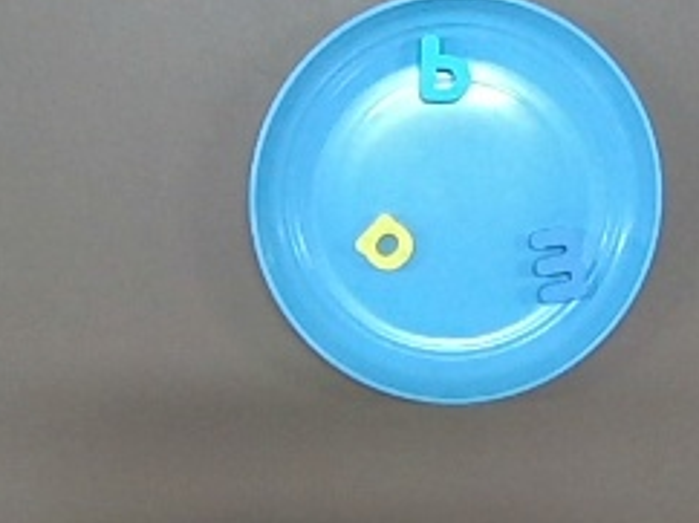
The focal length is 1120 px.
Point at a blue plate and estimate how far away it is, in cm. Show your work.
Location: (466, 157)
Opposite edges: (249, 196), (662, 196)
Apparent span = 662 - 249 = 413 px
True span ≈ 19.6 cm
Depth = focal length × true span / apparent span = 1120 × 19.6 / 413 = 53.2 cm
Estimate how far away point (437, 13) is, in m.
0.527
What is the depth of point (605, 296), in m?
0.547
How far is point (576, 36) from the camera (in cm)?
51.7
